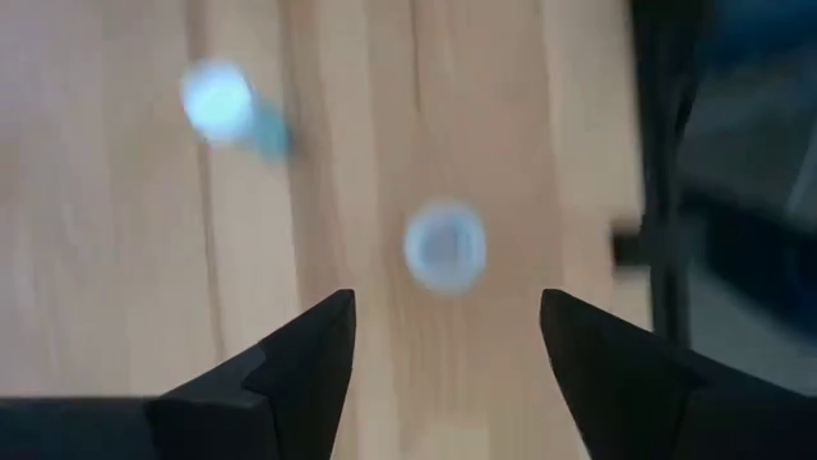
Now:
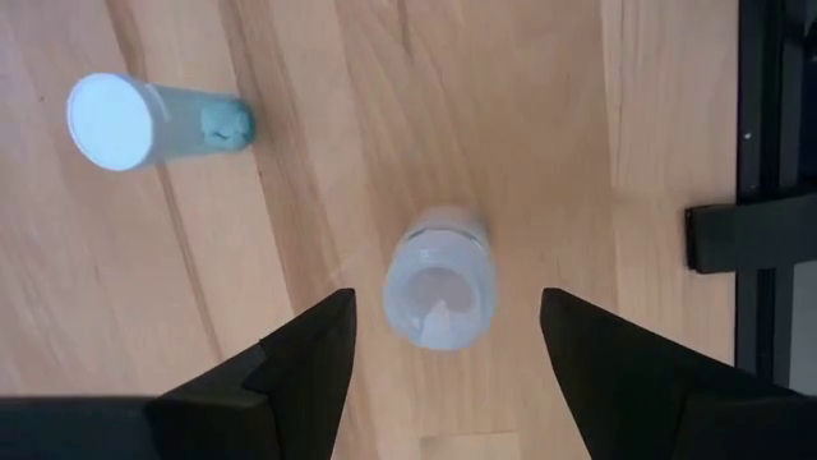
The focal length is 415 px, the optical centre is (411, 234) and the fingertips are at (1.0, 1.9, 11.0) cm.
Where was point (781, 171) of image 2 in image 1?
[671, 201]
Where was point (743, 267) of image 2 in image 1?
[654, 264]
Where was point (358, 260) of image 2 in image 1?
[362, 263]
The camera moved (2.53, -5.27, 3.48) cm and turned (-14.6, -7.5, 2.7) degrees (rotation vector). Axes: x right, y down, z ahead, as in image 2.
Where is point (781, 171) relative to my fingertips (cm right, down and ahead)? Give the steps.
Same point in image 1: (671, 201)
Lens distortion: small
Without the rotation = (671, 201) rotated by (14.6, 7.5, -2.7) degrees = (770, 64)
Disparity in y = 64 − 171 = -107 px
Pixels from centre = 64 − 234 = -170 px
Depth = (focal length × move down − pixels from centre × move ahead) ÷ disparity = (415 × (-5.27) − (-170) × 3.48) ÷ (-107) = (-2187.05 − (-591.6)) ÷ (-107) = -1595.45 ÷ (-107) = 14.9 cm
Right of the camera ≈ 13.5 cm
Down from the camera ≈ -2.3 cm
Offset = (right, down, depth) − fingertips = (13.5, -2.3, 14.9) − (1.0, 1.9, 11.0) = (12.5, -4.2, 3.9) cm
If I closed now, would that point be between the fingertips? no
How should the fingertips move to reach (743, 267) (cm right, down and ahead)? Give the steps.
Same point in image 1: (654, 264)
Lens distortion: small
Without the rotation = (654, 264) rotated by (14.6, 7.5, -2.7) degrees = (738, 141)
Disparity in y = 141 − 267 = -126 px
Pixels from centre = 141 − 234 = -93 px
Depth = (focal length × move down − pixels from centre × move ahead) ÷ disparity = (415 × (-5.27) − (-93) × 3.48) ÷ (-126) = (-2187.05 − (-323.64)) ÷ (-126) = -1863.41 ÷ (-126) = 14.8 cm
Right of the camera ≈ 12.0 cm
Down from the camera ≈ 1.2 cm
Offset = (right, down, depth) − fingertips = (12.0, 1.2, 14.8) − (1.0, 1.9, 11.0) = (11.0, -0.7, 3.8) cm
If I closed now, would that point be between the fingertips? no
